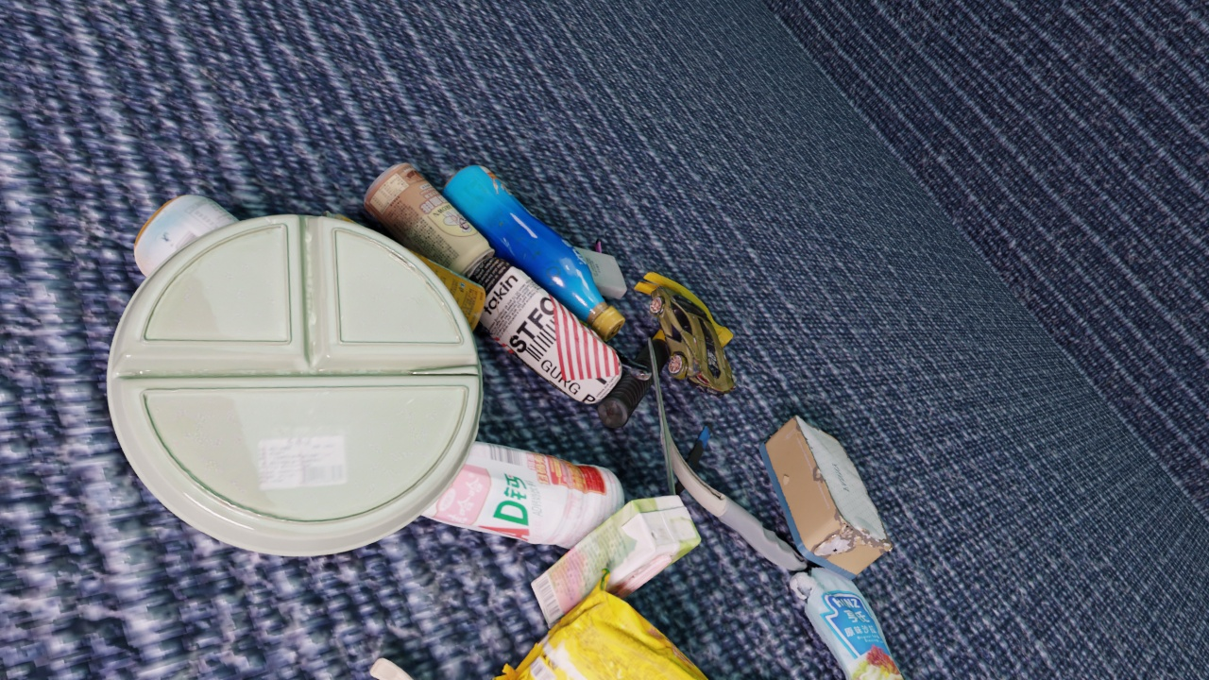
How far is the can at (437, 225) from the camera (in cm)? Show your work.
Edges: (379, 174), (475, 269)
Physical size across the view ≈ 12.3 cm
Size in the image = √((475 − 379)² + (269 − 174)²) = 135 px
Focal length ≈ 870 px
Distance from the camera = focal length × physical size / size in the image = 870 × 12.3 / 135 = 79.3 cm
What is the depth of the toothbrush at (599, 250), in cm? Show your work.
Edges: (597, 237), (609, 338)
Physical size across the view ≈ 11.3 cm
Size in the image = √((609 − 597)² + (338 − 237)²) = 102 px
Distance from the camera = focal length × physical size / size in the image = 870 × 11.3 / 102 = 96.4 cm
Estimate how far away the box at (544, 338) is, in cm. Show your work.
Edges: (469, 273), (610, 391)
Physical size across the view ≈ 16.8 cm
Size in the image = √((610 − 469)² + (391 − 273)²) = 184 px
Distance from the camera = focal length × physical size / size in the image = 870 × 16.8 / 184 = 79.4 cm
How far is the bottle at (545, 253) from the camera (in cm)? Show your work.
Edges: (455, 174), (621, 328)
Physical size across the view ≈ 21.9 cm
Size in the image = √((621 − 455)² + (328 − 174)²) = 226 px
Distance from the camera = focal length × physical size / size in the image = 870 × 21.9 / 226 = 84.3 cm
